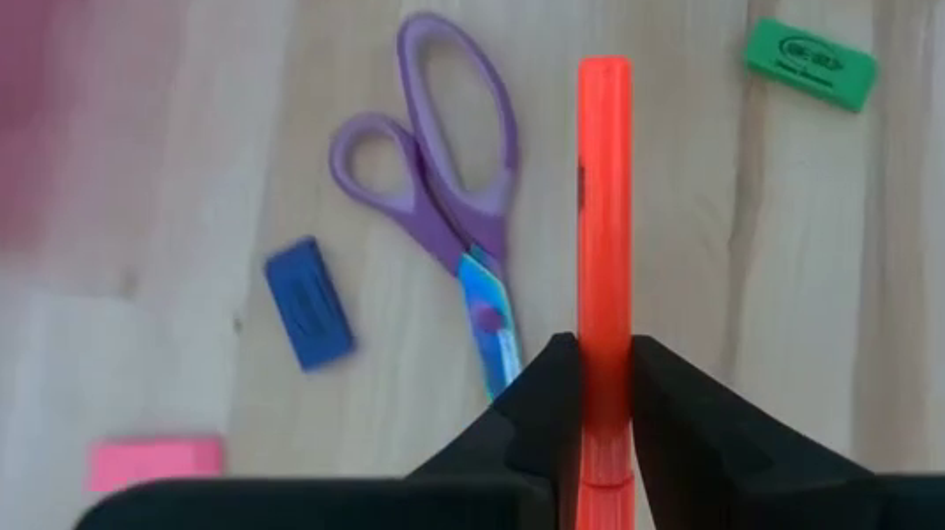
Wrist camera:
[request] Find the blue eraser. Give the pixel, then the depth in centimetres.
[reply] x=307, y=301, 22 cm
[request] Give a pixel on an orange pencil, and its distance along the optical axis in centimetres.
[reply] x=602, y=277, 10 cm
